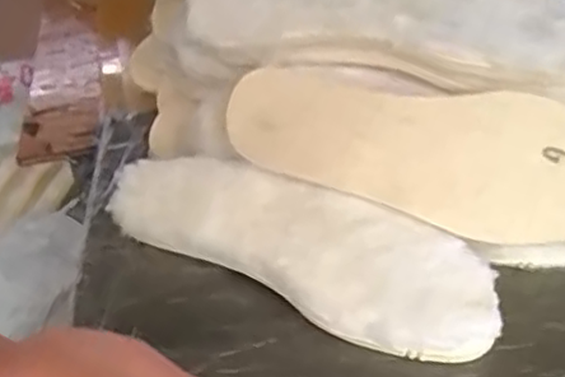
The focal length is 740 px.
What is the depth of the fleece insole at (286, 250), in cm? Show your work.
Opposite edges: (118, 179), (501, 327)
Physical size ≈ 26.5 cm
Size in the image = sqrt((501 - 118)^2 + (327 - 179)^2) = 411 px
Distance from the camera = focal length * physical size / size in the image = 740 * 26.5 / 411 = 47.7 cm
